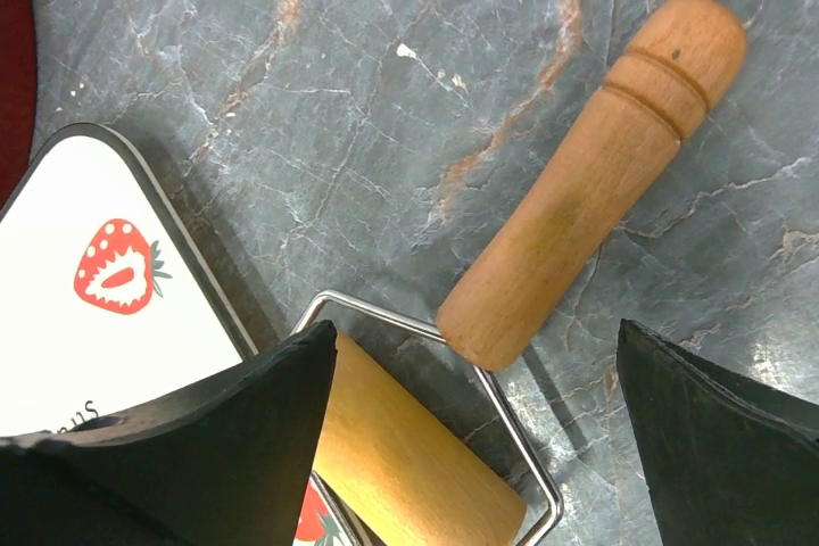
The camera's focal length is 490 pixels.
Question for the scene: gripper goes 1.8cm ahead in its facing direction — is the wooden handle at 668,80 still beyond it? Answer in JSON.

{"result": true}

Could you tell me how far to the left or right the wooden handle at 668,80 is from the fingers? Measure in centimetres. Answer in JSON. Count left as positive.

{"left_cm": -4.8}

